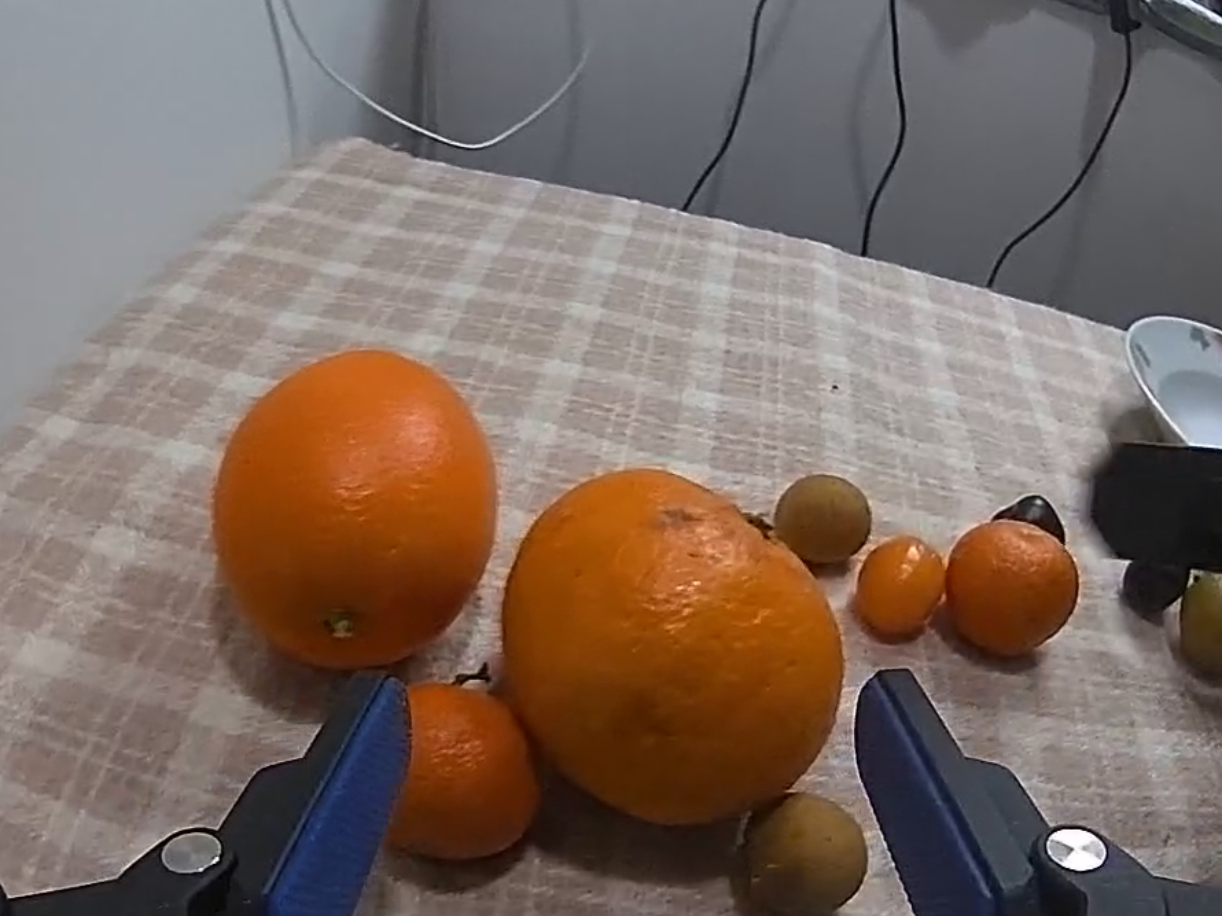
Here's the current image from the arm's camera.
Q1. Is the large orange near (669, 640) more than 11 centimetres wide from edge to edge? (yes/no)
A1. No.

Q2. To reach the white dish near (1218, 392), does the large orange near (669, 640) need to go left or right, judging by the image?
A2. right

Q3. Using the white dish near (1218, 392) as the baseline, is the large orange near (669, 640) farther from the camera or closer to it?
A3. closer

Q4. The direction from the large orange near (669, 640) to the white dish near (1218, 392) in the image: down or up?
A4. up

